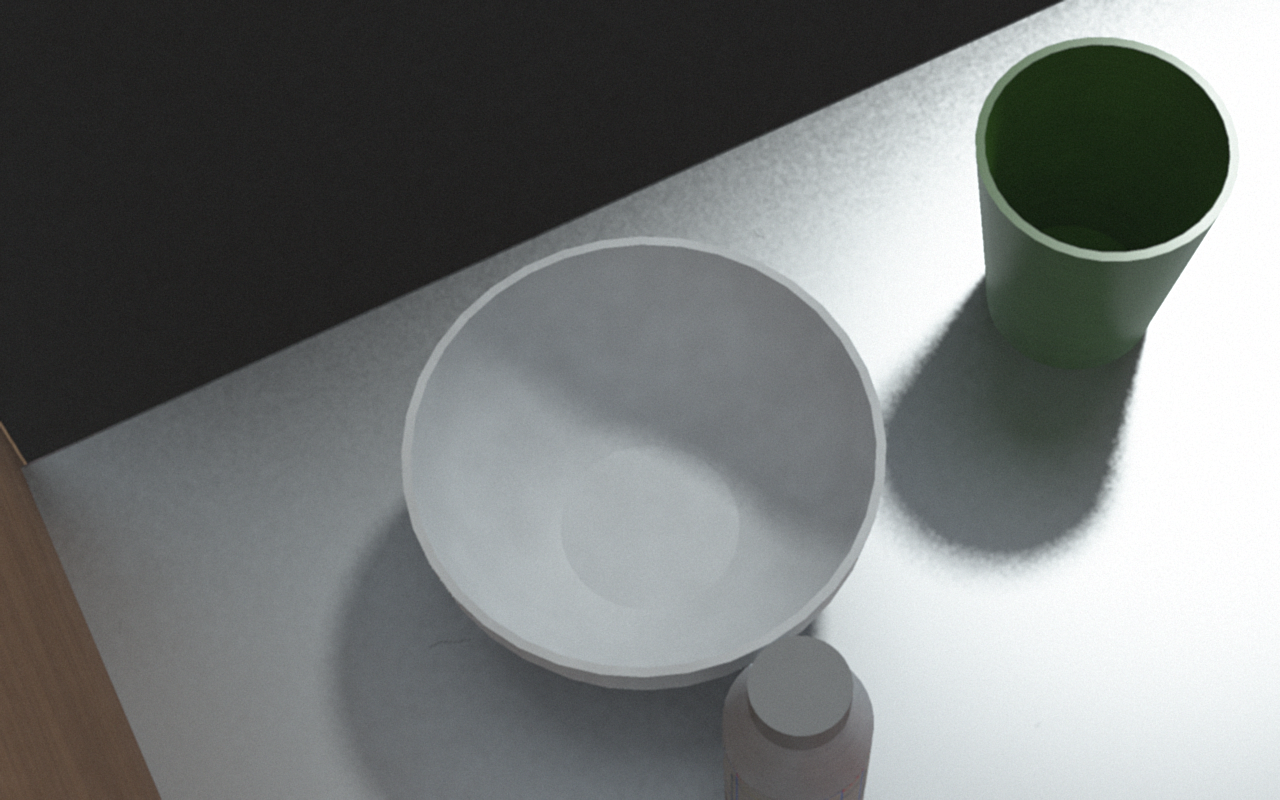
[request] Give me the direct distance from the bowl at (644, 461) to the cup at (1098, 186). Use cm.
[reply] About 18.3 cm.
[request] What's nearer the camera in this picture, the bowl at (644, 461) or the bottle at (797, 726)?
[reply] The bottle.
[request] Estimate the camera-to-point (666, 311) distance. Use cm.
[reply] About 82.6 cm.
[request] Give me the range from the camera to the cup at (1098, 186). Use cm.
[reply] About 85.0 cm.
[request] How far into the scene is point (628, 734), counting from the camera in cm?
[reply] About 79.9 cm.
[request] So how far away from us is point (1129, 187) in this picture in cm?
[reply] About 84.3 cm.
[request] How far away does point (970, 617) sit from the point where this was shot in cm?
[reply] About 81.2 cm.
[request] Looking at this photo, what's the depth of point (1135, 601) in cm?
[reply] About 81.2 cm.
